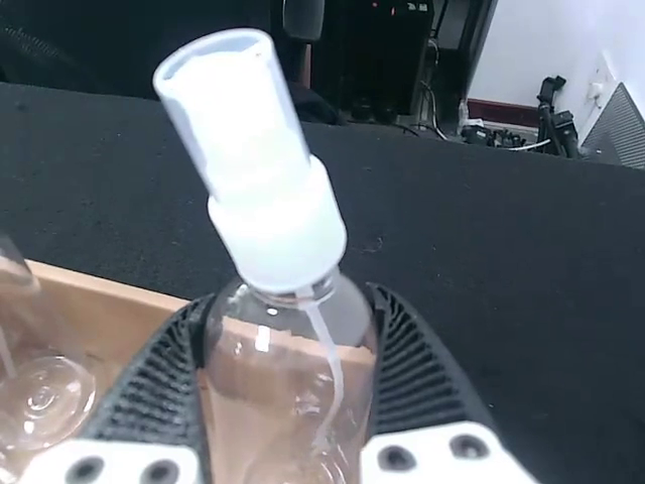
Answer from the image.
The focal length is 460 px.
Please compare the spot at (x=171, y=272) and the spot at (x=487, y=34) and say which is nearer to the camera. The spot at (x=171, y=272)
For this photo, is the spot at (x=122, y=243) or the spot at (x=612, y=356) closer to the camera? The spot at (x=612, y=356)
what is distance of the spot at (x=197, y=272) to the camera 0.231 metres
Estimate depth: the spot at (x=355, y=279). 0.228 metres
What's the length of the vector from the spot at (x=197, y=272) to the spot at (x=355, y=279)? 0.080 metres
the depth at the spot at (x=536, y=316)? 0.216 metres
